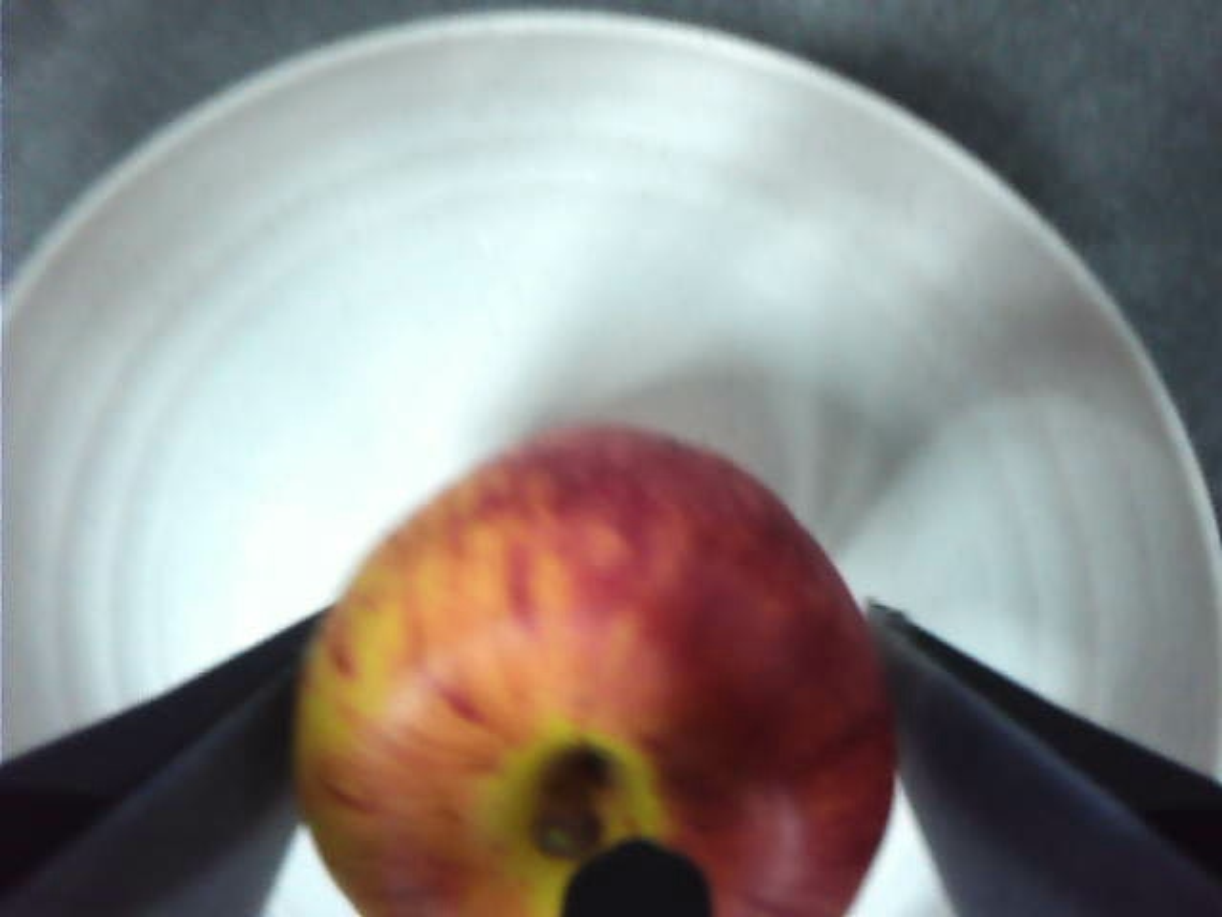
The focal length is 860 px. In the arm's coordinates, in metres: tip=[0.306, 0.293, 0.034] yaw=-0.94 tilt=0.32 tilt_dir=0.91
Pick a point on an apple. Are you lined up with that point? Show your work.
Apple: pixel (594, 669)
Where the gripper would land: (625, 622)
Error right in the image: about 0.001 m
Error up in the image: about 0.008 m, after correcting for the viewing angle (in raw pixels, the point is below the landing spot)
Image right, in the arm's axes = (cos(yaw), sin(yaw)) = (cos(-0.94), sin(-0.94)) = (0.590, -0.808)
Image up, in the arm's axes = (-sin(yaw), cos(yaw)) = (0.808, 0.590)
Move = error right * image right + error up * image up = 0.001 * (0.590, -0.808) + 0.008 * (0.808, 0.590) = (0.007, 0.004) m
Target = tip + move = (0.306, 0.293) + (0.007, 0.004) = (0.313, 0.297) m
Length of the move = sqrt(0.007^2 + 0.004^2) = 0.008 m
Lined up (within 0.02 m)? 0.008 < 0.02, so yes
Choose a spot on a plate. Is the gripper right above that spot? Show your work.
Plate: pixel (384, 287)
Where the gripper would land: (625, 622)
Error right in the image: about -0.040 m
Error up in the image: about 0.052 m
Image right, in the arm's axes = (cos(yaw), sin(yaw)) = (cos(-0.94), sin(-0.94)) = (0.590, -0.808)
Image up, in the arm's axes = (-sin(yaw), cos(yaw)) = (0.808, 0.590)
Move = error right * image right + error up * image up = -0.040 * (0.590, -0.808) + 0.052 * (0.808, 0.590) = (0.018, 0.063) m
Target = tip + move = (0.306, 0.293) + (0.018, 0.063) = (0.324, 0.356) m
Length of the move = sqrt(0.018^2 + 0.063^2) = 0.066 m
Lined up (within 0.02 m)? 0.066 >= 0.02, so no
